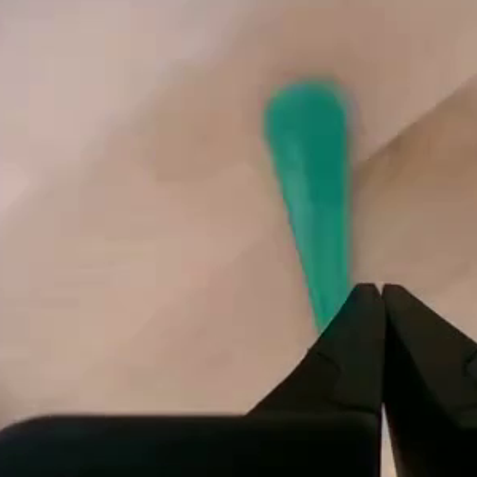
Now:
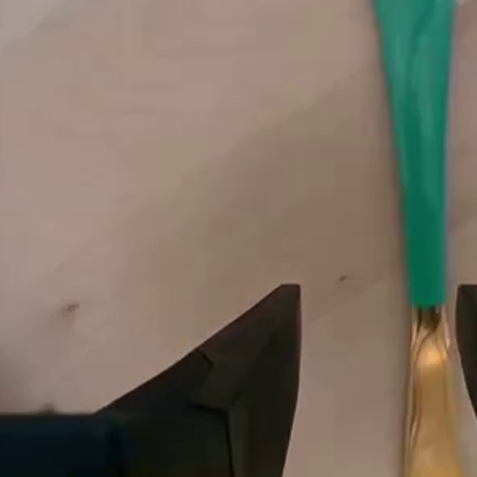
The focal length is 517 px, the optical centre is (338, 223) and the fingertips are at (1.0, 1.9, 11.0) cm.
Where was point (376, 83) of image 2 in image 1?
[286, 238]
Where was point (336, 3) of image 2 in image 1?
[244, 179]
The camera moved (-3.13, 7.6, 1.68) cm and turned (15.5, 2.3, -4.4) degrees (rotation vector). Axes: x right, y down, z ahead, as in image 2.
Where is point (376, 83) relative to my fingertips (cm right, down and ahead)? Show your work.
Match in image 1: (286, 238)
Lens distortion: small
With the camera's turn undone = (286, 238) rotated by (-15.5, -2.3, 4.4) degrees = (255, 378)
Parallax in y = 378 - 83 = 295 px
Pixels from centre = 378 - 223 = 155 px
Depth = (focal length * move down - pixels from centre * move ahead) / parallax = (517 * 7.6 - 155 * 1.68) / 295 = (3929.2 - 260.4) / 295 = 3668.8 / 295 = 12.4 cm
Right of the camera = (x - centre x) * depth / focal length = (376 - 338) * 12.4 / 517 = 0.9 cm
Down from the camera = (y - centre y) * depth / focal length = (83 - 223) * 12.4 / 517 = -3.4 cm
From the fingertips = (right, down, depth) - fingertips = (0.9, -3.4, 12.4) - (1.0, 1.9, 11.0) = (-0.1, -5.3, 1.4) cm
Would the fingertips close on that exact spot? no
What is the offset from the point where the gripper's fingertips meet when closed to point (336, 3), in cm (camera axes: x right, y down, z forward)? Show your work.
Match in image 1: (244, 179)
Lens distortion: small
With the camera's turn undone = (244, 179) rotated by (-15.5, -2.3, 4.4) degrees = (219, 312)
Parallax in y = 312 - 3 = 309 px
Pixels from centre = 312 - 223 = 89 px
Depth = (focal length * move down - pixels from centre * move ahead) / parallax = (517 * 7.6 - 89 * 1.68) / 309 = (3929.2 - 149.52) / 309 = 3779.68 / 309 = 12.2 cm
Right of the camera = (x - centre x) * depth / focal length = (336 - 338) * 12.2 / 517 = 0.0 cm
Down from the camera = (y - centre y) * depth / focal length = (3 - 223) * 12.2 / 517 = -5.2 cm
From the fingertips = (right, down, depth) - fingertips = (0.0, -5.2, 12.2) - (1.0, 1.9, 11.0) = (-1.0, -7.1, 1.2) cm
Would the fingertips close on that exact spot? no
